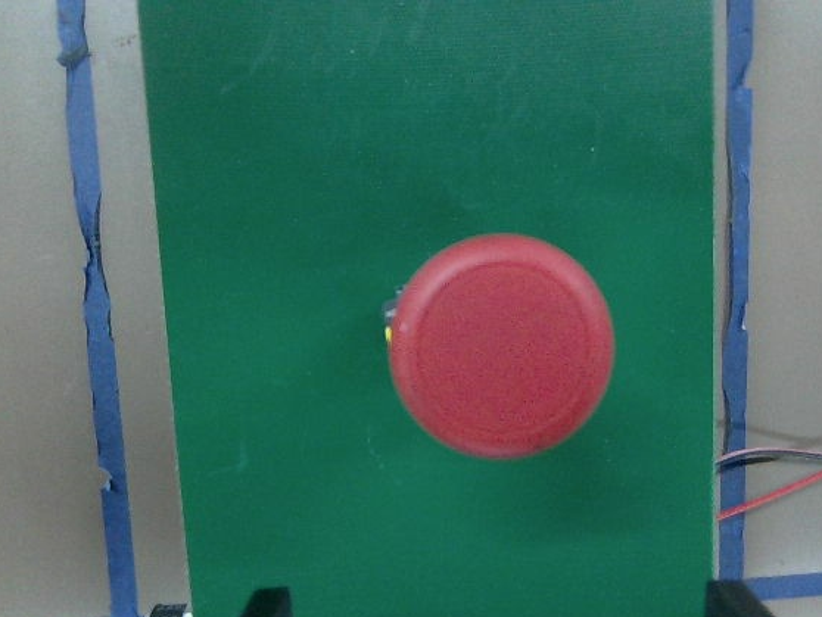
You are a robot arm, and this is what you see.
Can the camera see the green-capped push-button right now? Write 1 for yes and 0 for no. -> 0
